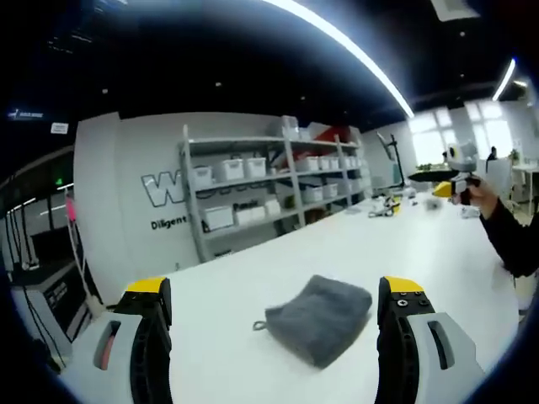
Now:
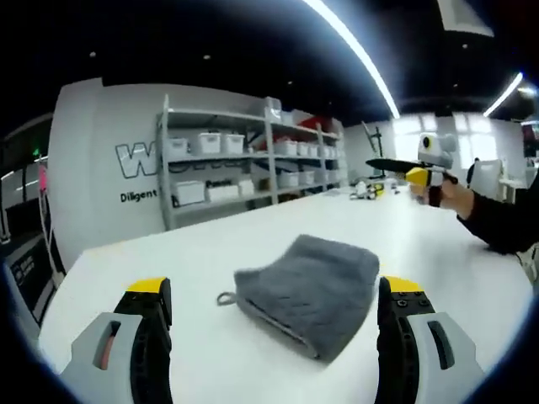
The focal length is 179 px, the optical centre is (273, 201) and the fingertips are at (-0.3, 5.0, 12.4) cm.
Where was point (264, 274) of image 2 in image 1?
[285, 310]
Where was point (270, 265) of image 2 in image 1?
[290, 302]
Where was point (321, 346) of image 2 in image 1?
[318, 357]
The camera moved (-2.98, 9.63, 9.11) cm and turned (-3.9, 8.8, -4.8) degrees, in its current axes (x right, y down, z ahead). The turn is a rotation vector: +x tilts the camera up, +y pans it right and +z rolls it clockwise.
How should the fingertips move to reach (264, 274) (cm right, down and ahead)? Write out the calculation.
In image 1: (285, 310)
Lens distortion: too large to triangulate
Estimated depth ≈ 24.2 cm
Right of the camera ≈ -1.2 cm
Down from the camera ≈ 10.6 cm
From the fingertips = (right, down, depth) - fingertips = (-1.2, 10.6, 24.2) - (-0.3, 5.0, 12.4) = (-0.9, 5.6, 11.8) cm
Would the fingertips close on that exact spot? no
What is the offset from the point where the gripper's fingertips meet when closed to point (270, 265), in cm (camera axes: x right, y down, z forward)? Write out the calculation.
In image 1: (290, 302)
Lens distortion: too large to triangulate
Estimated depth ≈ 27.1 cm
Right of the camera ≈ -0.4 cm
Down from the camera ≈ 10.2 cm
From the fingertips = (right, down, depth) - fingertips = (-0.4, 10.2, 27.1) - (-0.3, 5.0, 12.4) = (-0.1, 5.2, 14.7) cm
Would the fingertips close on that exact spot? no
